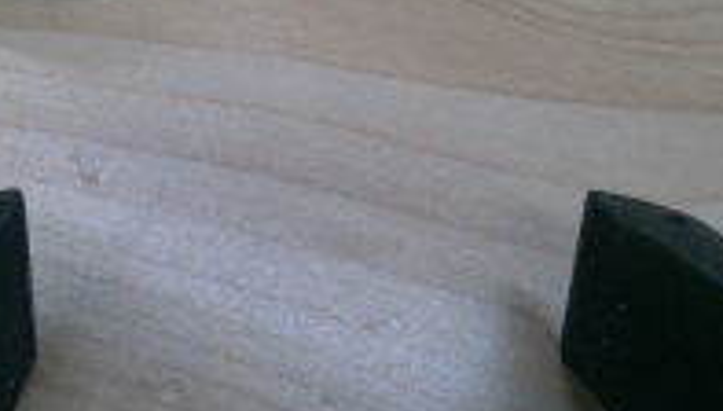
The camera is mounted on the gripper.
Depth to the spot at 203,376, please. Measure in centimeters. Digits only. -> 10.1
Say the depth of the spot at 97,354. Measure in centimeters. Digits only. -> 10.0
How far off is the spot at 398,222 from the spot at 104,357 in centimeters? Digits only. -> 4.5
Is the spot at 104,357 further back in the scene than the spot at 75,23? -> no
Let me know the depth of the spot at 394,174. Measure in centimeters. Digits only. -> 12.0
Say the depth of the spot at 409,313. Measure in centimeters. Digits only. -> 10.9
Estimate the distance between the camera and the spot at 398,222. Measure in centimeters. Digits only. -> 11.6
